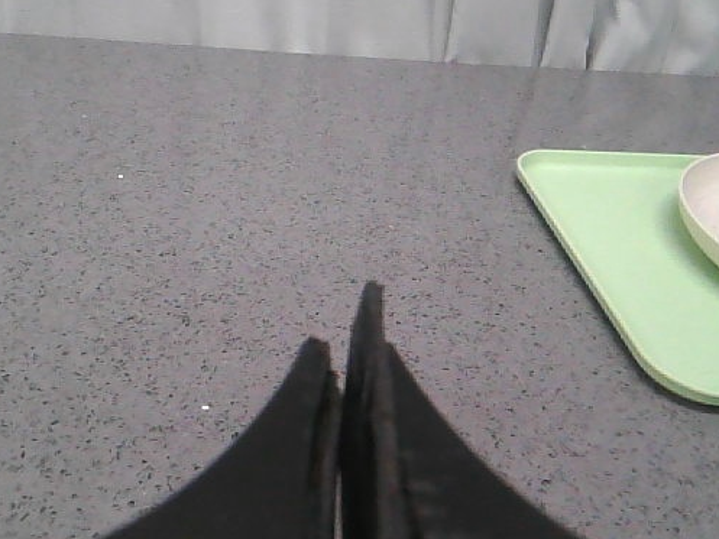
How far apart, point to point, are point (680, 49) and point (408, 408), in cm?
82.0
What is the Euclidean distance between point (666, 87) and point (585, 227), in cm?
36.1
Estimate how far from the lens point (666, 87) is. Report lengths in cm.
76.2
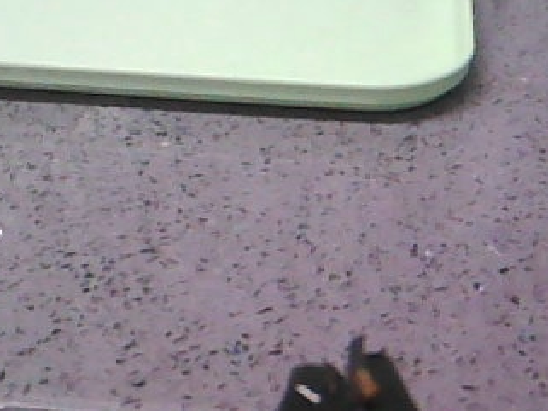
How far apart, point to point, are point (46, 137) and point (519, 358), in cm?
16.0
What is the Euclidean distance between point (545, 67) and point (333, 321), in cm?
15.3
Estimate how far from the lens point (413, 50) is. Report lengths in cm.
30.6
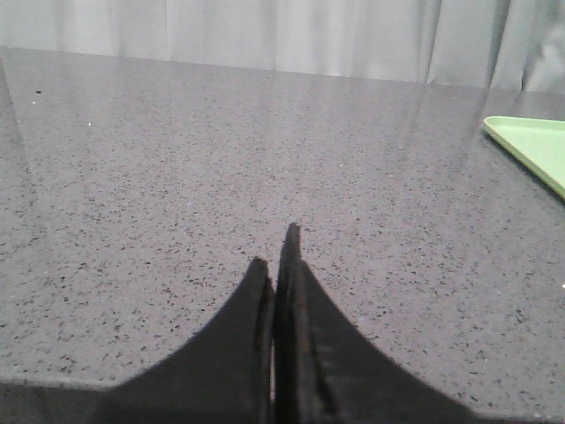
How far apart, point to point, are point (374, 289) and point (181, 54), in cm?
61.5
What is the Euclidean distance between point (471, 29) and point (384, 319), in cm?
63.5
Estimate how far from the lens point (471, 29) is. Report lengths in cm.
70.1
